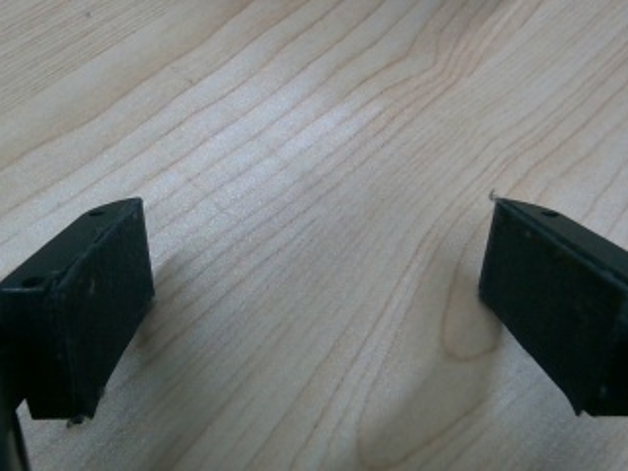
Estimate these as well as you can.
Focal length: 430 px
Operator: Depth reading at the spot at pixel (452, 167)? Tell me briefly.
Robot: Around 4.7 in.
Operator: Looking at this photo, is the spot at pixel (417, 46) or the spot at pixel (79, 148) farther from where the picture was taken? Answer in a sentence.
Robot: The spot at pixel (417, 46) lies farther out.
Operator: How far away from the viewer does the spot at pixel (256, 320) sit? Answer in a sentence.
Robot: I'd say 3.9 in.
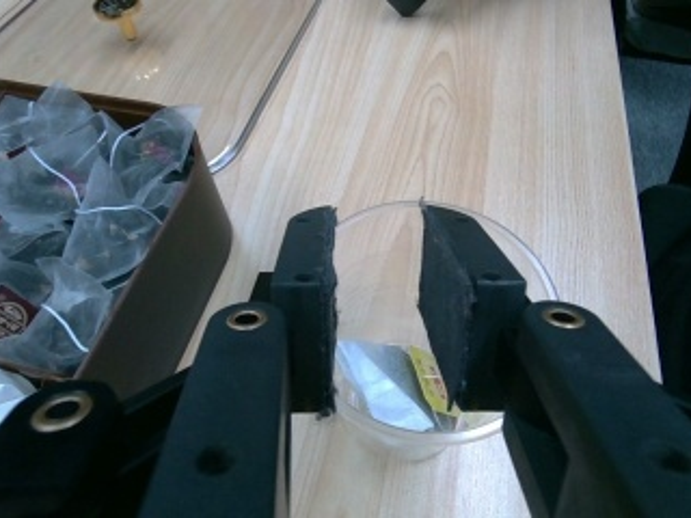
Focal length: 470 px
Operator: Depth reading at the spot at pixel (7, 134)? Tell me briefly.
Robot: Around 8.6 in.
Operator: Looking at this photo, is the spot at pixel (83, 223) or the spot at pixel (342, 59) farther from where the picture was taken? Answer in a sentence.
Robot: The spot at pixel (342, 59) lies farther out.
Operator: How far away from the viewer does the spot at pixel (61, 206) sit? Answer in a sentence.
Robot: I'd say 7.5 in.
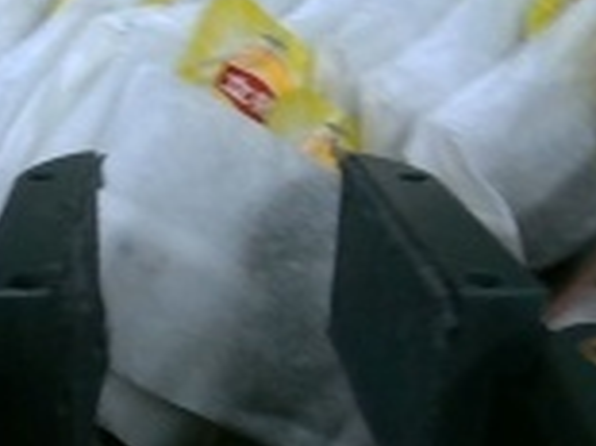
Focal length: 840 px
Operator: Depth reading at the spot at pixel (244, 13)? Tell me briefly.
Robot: Around 5.3 in.
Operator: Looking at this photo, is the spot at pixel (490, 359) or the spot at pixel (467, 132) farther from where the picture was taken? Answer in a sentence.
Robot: The spot at pixel (467, 132) lies farther out.
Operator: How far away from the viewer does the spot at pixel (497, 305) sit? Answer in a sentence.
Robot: I'd say 3.1 in.
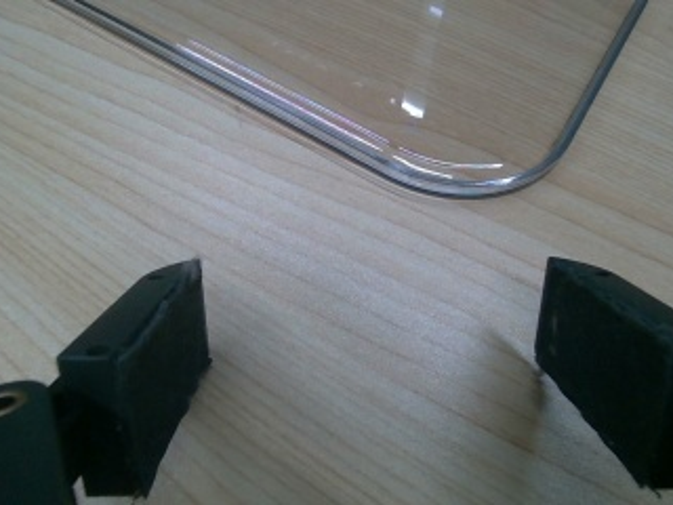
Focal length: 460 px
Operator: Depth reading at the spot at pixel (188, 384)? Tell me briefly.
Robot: Around 3.1 in.
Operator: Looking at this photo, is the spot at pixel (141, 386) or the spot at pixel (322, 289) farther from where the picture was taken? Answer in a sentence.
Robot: The spot at pixel (322, 289) lies farther out.
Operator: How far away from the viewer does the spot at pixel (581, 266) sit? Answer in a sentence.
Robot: I'd say 3.4 in.
